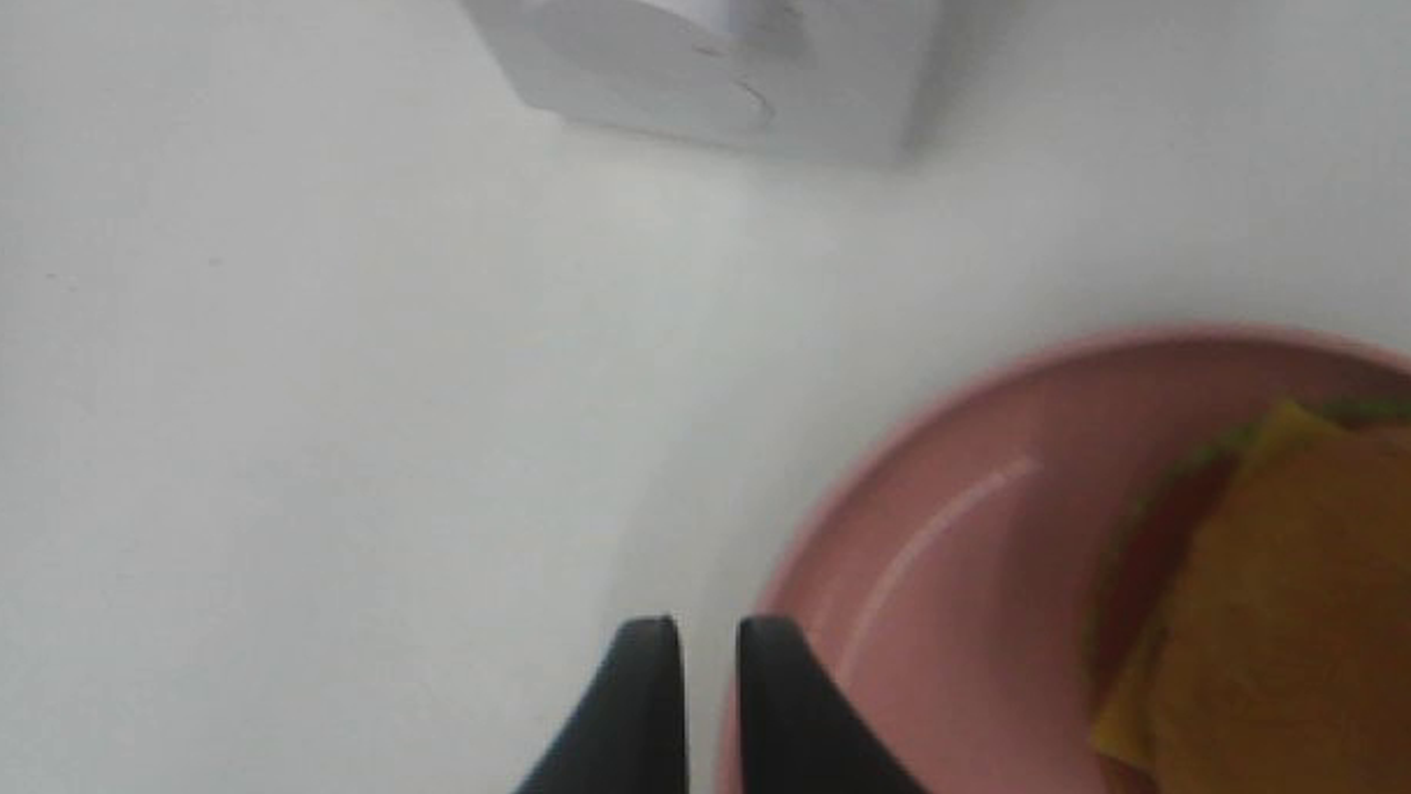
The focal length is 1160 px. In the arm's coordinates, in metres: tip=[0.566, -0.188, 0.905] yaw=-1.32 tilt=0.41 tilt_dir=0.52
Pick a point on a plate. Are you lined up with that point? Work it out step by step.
Plate: at (924, 581)
Spot straight below the gripper: (754, 547)
Gap right in the picture ≈ 0.040 m
Gap up in the picture ≈ -0.007 m
Picture right, in the arm's axes = (cos(yaw), sin(yaw)) = (cos(-1.32), sin(-1.32)) = (0.248, -0.969)
Picture up, in the arm's axes = (-sin(yaw), cos(yaw)) = (0.969, 0.248)
Move = gap right * picture right + gap up * picture up = 0.040 * (0.248, -0.969) + (-0.007) * (0.969, 0.248) = (0.003, -0.040) m
New position = tip + move = (0.566, -0.188) + (0.003, -0.040) = (0.569, -0.228) m
Distance to move = sqrt(0.003^2 + (-0.040)^2) = 0.040 m
Lined up (within 0.02 m)? 0.040 >= 0.02, so no
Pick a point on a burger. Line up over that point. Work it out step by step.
Burger: at (1298, 697)
Spot straight below the gripper: (754, 547)
Gap right in the picture ≈ 0.092 m
Gap up in the picture ≈ -0.015 m
Picture right, in the arm's axes = (cos(yaw), sin(yaw)) = (cos(-1.32), sin(-1.32)) = (0.248, -0.969)
Picture up, in the arm's axes = (-sin(yaw), cos(yaw)) = (0.969, 0.248)
Move = gap right * picture right + gap up * picture up = 0.092 * (0.248, -0.969) + (-0.015) * (0.969, 0.248) = (0.008, -0.093) m
New position = tip + move = (0.566, -0.188) + (0.008, -0.093) = (0.574, -0.281) m
Distance to move = sqrt(0.008^2 + (-0.093)^2) = 0.093 m
Lined up to begin with (within 0.02 m)? 0.093 >= 0.02, so no
